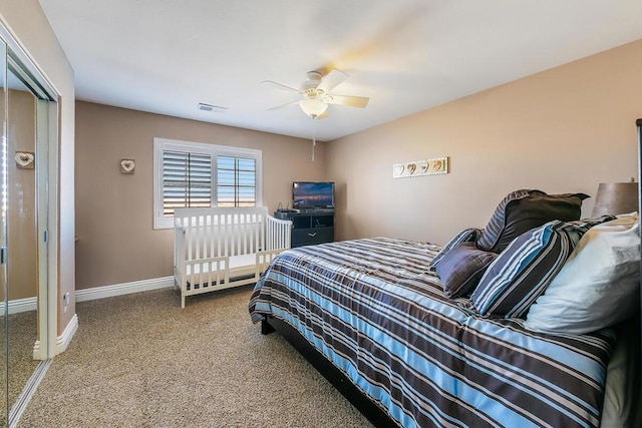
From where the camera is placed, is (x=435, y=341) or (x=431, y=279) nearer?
(x=435, y=341)

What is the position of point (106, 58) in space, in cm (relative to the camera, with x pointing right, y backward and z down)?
(-184, -232, -133)

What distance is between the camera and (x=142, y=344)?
230cm

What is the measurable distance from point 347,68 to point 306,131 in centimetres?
219

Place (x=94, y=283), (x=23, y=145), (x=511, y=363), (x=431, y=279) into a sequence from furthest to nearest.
(x=94, y=283), (x=23, y=145), (x=431, y=279), (x=511, y=363)

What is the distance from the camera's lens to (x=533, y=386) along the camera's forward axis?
0.85 meters

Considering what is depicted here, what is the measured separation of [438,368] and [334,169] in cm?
438

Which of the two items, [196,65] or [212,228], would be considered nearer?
[196,65]

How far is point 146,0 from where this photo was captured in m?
1.67

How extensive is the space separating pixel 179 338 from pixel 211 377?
28.6 inches

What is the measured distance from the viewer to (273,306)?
2.28m

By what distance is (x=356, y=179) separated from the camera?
472 centimetres

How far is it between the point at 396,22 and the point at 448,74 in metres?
1.02

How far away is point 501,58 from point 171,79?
307 cm

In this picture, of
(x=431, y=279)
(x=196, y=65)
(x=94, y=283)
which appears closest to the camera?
(x=431, y=279)

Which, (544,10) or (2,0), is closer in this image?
(2,0)

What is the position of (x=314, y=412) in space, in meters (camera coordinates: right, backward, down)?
(-0.04, -1.57, 1.15)

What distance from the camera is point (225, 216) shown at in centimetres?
391

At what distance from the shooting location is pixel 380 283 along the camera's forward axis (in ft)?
5.00

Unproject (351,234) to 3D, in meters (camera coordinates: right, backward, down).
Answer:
(0.55, -4.89, 0.36)

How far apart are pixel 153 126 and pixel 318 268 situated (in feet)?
10.7

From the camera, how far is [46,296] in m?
2.04

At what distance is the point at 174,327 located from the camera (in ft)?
8.57
